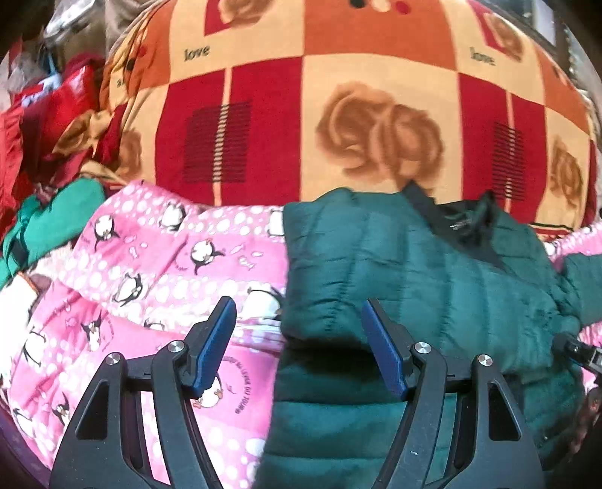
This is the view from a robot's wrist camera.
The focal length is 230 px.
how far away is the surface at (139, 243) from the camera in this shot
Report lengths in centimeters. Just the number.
28.5
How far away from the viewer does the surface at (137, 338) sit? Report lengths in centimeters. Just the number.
20.2
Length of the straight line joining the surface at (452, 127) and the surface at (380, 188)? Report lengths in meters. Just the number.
0.167
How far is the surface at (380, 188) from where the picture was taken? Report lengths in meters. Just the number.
0.320
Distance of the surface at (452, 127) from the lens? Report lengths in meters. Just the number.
0.272
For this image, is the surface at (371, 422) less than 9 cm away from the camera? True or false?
False.
